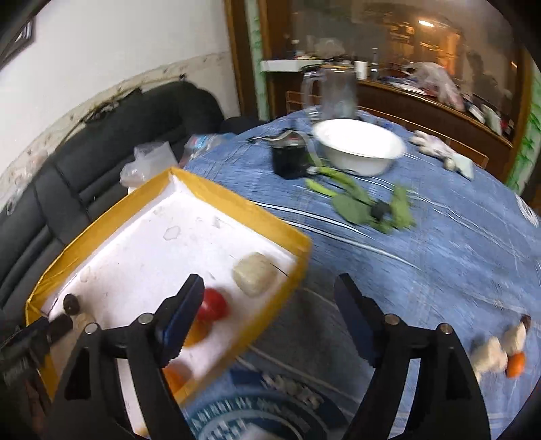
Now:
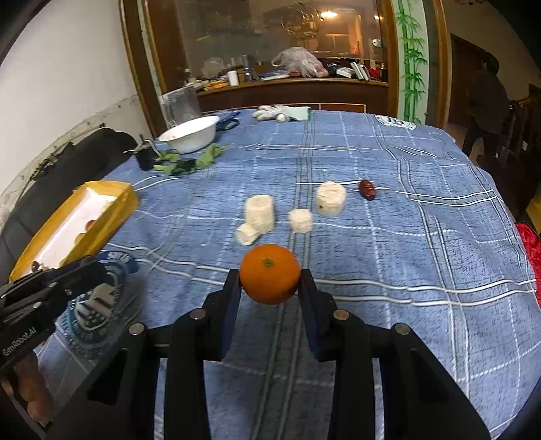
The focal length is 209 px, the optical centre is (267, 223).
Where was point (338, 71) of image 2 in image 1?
[472, 110]
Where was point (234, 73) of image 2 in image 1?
[364, 65]
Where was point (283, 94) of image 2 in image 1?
[417, 112]
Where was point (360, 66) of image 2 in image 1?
[495, 116]
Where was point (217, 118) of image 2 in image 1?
[398, 140]
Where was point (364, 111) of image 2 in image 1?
[485, 165]
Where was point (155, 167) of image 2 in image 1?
[306, 182]
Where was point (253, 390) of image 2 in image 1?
out of view
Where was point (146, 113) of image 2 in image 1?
[236, 75]
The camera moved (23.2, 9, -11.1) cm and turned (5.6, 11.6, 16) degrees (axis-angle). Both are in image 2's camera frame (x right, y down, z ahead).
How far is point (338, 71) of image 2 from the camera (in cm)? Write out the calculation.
In image 1: (472, 110)
Lens distortion: too large to triangulate
Depth ≈ 68.6 cm
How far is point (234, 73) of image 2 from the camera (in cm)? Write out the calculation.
In image 1: (364, 65)
Lens distortion: too large to triangulate
Depth ≈ 79.9 cm
